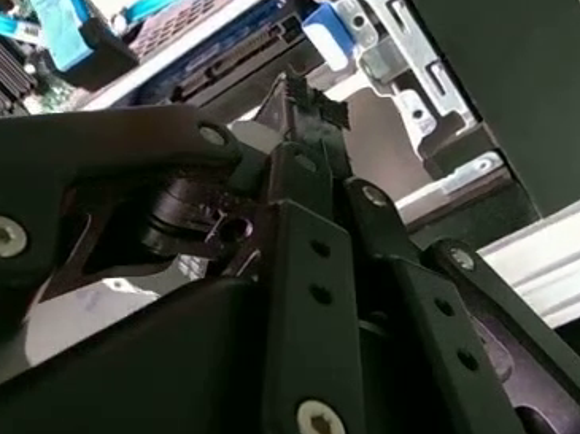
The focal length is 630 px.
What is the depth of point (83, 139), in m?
0.095
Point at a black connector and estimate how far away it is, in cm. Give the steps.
Location: (112, 59)
Endpoints: (81, 86), (116, 37)
Apparent size = √((116 - 81)² + (86 - 37)²) = 60 px
Physical size ≈ 1.3 cm
Depth = focal length × physical size / apparent size = 630 × 1.3 / 60 = 13.7 cm
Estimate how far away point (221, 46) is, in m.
0.197
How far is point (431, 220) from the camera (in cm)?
19.9
